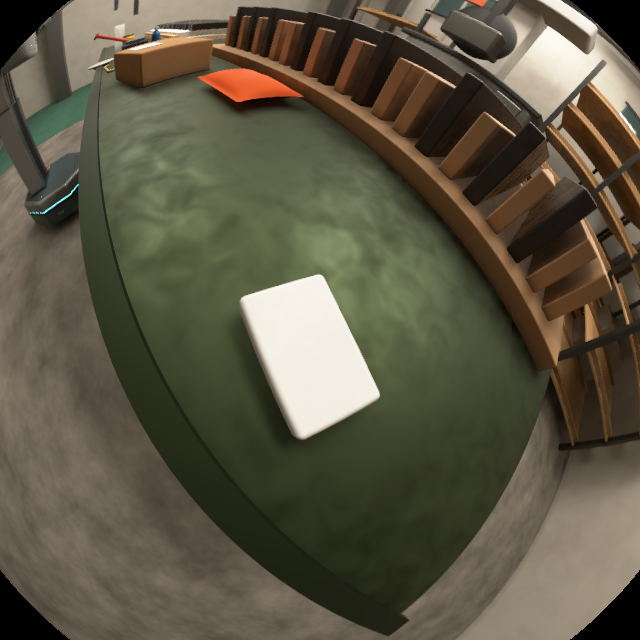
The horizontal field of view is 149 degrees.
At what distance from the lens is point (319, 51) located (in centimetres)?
37.3

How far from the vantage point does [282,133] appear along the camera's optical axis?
37.4cm

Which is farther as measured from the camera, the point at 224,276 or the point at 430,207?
the point at 430,207

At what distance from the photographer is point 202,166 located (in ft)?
0.960

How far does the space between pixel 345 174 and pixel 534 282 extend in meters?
0.425

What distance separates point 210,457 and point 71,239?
5.681 feet

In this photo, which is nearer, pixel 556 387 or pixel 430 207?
pixel 430 207

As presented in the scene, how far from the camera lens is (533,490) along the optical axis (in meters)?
1.239

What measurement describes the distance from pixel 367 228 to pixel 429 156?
0.931ft

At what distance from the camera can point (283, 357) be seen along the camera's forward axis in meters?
0.207

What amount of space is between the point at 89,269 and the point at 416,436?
1.388 feet

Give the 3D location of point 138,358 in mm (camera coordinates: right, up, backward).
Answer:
(-166, -35, -179)

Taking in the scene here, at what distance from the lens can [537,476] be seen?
4.268 feet

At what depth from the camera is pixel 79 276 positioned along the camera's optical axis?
34.09 inches

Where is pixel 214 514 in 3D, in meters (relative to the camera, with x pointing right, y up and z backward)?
(-0.092, -0.170, -0.153)

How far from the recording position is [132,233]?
0.749 feet

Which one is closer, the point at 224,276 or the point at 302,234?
the point at 224,276

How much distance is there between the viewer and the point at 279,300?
0.224 meters

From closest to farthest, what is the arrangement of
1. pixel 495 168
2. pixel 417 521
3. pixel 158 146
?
pixel 417 521
pixel 158 146
pixel 495 168

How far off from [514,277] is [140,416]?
579 millimetres

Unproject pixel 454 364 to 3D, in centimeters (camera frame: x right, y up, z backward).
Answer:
(18.5, -6.1, -29.9)

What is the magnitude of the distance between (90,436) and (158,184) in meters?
1.160

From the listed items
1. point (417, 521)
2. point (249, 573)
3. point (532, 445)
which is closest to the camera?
point (417, 521)
